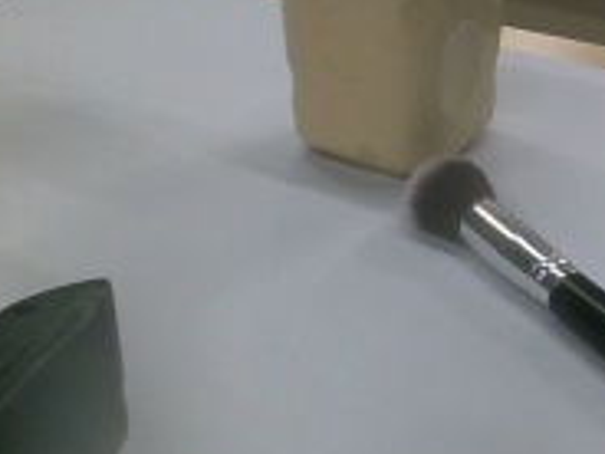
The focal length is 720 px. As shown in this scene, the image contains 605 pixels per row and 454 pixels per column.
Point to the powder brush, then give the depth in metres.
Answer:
(586, 314), 0.219 metres

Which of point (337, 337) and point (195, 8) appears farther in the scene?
point (195, 8)

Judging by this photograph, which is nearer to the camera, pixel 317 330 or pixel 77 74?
pixel 317 330

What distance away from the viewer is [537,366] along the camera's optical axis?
0.721 ft

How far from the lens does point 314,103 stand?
13.09 inches

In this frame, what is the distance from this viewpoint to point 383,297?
0.842 feet

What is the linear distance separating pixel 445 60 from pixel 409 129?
3.3cm

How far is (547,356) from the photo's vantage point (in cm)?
22.3

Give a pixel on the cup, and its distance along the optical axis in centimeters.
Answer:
(389, 27), 28.6 centimeters

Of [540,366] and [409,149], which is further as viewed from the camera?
[409,149]

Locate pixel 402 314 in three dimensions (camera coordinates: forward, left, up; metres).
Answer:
(0.249, -0.036, -0.031)

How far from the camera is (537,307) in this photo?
0.243m

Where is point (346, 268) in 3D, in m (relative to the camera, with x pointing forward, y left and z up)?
(0.274, -0.018, -0.016)

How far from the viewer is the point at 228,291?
10.61 inches

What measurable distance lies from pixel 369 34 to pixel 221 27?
0.262m

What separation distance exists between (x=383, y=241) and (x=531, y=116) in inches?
5.57

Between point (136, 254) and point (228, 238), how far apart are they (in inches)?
1.42

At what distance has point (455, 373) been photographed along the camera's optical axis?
0.726 feet

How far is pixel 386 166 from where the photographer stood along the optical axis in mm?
324
